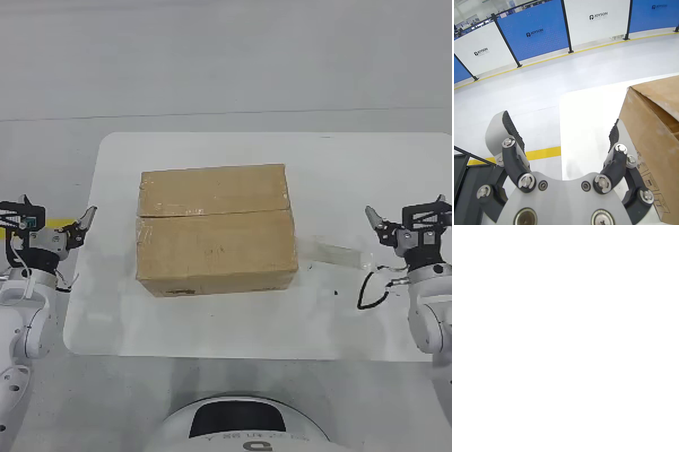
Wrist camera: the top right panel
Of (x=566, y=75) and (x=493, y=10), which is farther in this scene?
(x=493, y=10)

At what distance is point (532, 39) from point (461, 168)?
9.032 ft

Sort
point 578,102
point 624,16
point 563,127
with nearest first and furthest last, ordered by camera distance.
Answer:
point 563,127
point 578,102
point 624,16

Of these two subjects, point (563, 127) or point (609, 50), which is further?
point (609, 50)

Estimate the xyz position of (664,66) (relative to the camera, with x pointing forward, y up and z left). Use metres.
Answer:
(1.601, 0.743, -1.599)

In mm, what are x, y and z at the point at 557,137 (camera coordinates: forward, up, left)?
(1122, -282, 95)

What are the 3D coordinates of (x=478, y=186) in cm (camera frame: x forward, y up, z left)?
(88.3, -72.3, 86.2)

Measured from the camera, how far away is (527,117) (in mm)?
1435

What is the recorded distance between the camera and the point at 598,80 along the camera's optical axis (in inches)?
65.15

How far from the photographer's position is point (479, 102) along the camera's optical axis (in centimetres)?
195.0

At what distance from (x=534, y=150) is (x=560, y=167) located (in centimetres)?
33.1

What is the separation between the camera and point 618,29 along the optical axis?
8.057ft

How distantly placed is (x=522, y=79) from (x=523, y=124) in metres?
1.289

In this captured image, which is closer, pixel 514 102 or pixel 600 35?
pixel 514 102

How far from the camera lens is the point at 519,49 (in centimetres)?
249.7

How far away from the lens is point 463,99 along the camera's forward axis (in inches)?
85.82

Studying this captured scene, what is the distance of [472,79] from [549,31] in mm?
2663

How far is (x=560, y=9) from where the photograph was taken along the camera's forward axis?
6.720ft

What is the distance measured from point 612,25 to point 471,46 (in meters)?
3.442

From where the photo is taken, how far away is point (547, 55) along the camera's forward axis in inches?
109.01

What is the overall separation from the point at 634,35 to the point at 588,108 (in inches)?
136.94

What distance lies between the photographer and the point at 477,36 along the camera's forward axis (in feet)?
6.990

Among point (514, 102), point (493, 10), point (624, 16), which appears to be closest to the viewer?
point (514, 102)
